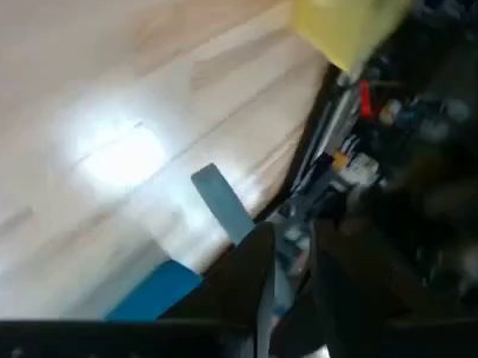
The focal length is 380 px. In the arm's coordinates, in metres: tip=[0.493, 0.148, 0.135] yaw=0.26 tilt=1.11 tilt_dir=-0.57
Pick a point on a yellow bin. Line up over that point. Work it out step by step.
Yellow bin: at (353, 0)
Going straight down, the gripper lands at: (11, 38)
Gap right in the picture ≈ 0.216 m
Gap up in the picture ≈ -0.091 m, ignoring height (the point only appears above the landing spot because of the viewpoint)
Picture right, in the arm's axes = (cos(yaw), sin(yaw)) = (cos(0.26), sin(0.26)) = (0.966, 0.257)
Picture up, in the arm's axes = (-sin(yaw), cos(yaw)) = (-0.257, 0.966)
Move = gap right · picture right + gap up · picture up = 0.216 · (0.966, 0.257) + (-0.091) · (-0.257, 0.966) = (0.232, -0.032) m
Goal = tip + move = (0.493, 0.148) + (0.232, -0.032) = (0.725, 0.116) m
Distance to move = √(0.232² + (-0.032)²) = 0.234 m
Already lined up (within 0.02 m)? 0.234 ≥ 0.02, so no
